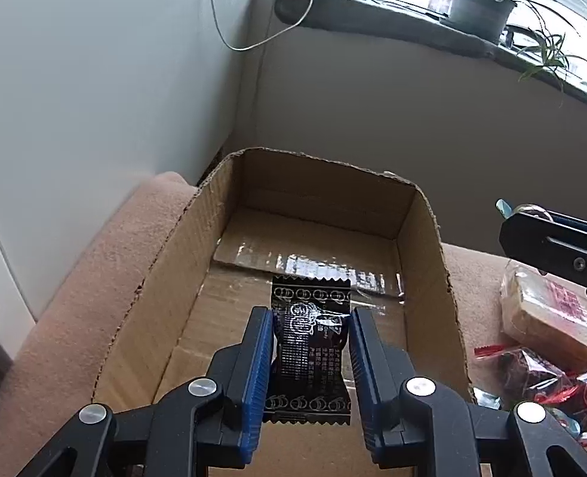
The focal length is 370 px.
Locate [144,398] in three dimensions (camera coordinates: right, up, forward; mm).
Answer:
(-82, -88, 176)

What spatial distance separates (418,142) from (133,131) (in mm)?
591

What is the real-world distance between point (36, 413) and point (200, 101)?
1.516ft

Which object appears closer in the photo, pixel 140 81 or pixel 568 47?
pixel 140 81

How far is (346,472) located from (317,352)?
0.366 ft

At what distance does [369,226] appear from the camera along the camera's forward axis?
1.108ft

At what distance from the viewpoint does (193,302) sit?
251 mm

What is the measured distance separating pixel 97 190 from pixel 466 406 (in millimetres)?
313

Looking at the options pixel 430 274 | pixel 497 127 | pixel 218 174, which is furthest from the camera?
pixel 497 127

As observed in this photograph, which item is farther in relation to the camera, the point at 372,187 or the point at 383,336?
the point at 372,187

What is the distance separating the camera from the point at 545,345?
0.815 feet

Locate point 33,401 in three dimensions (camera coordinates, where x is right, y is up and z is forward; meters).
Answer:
(-0.160, -0.101, 0.166)

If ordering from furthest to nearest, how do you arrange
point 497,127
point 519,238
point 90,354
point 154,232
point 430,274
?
1. point 497,127
2. point 154,232
3. point 430,274
4. point 90,354
5. point 519,238

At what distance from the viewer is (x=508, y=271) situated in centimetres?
32.6

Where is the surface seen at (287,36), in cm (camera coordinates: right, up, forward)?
(-1.5, 38.8, 63.5)

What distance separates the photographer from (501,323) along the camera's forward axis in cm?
28.7

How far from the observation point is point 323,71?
0.668 metres

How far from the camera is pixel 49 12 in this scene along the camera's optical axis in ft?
0.503

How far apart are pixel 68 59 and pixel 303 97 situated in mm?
568

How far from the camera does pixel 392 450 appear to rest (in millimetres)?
66

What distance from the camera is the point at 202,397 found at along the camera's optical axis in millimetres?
77

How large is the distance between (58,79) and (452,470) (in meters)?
0.272
